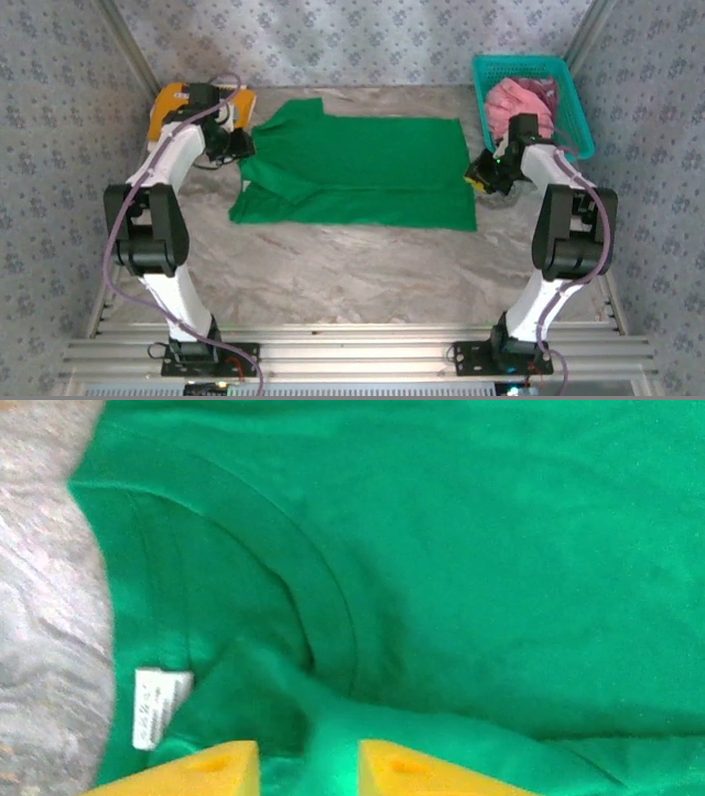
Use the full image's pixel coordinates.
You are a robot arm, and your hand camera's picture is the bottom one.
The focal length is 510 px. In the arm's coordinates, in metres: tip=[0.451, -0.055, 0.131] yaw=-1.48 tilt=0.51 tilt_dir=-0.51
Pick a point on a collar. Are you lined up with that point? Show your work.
Collar: pixel (320, 592)
Going straight down, the gripper lands at: (224, 663)
Offset right in the picture ≈ 0.039 m
Offset up in the picture ≈ 0.027 m
Picture right, in the arm's axes = (cos(yaw), sin(yaw)) = (cos(-1.48), sin(-1.48)) = (0.091, -0.996)
Picture up, in the arm's axes = (-sin(yaw), cos(yaw)) = (0.996, 0.091)
Move = offset right × picture right + offset up × picture up = 0.039 × (0.091, -0.996) + 0.027 × (0.996, 0.091) = (0.030, -0.036) m
Goal = tip + move = (0.451, -0.055) + (0.030, -0.036) = (0.481, -0.091) m
Distance to move = √(0.030² + (-0.036)²) = 0.047 m
Lined up (within 0.02 m)? 0.047 ≥ 0.02, so no
